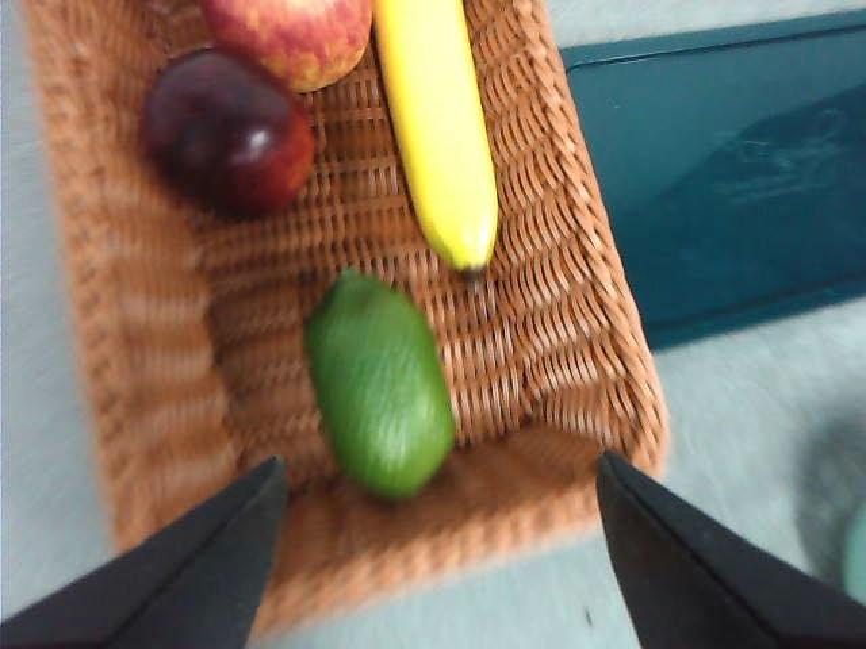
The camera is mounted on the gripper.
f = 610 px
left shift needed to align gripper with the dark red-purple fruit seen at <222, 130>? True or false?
true
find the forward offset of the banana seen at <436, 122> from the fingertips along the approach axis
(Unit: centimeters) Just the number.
16.7
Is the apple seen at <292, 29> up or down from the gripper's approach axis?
up
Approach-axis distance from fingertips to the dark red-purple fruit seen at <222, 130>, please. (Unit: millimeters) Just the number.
125
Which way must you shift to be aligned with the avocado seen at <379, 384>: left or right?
left
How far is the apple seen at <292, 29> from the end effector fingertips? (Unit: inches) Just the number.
7.5
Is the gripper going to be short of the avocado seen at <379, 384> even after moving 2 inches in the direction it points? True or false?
true
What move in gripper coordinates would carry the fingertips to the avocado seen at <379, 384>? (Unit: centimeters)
2.4 left, 2.5 down and 9.1 forward
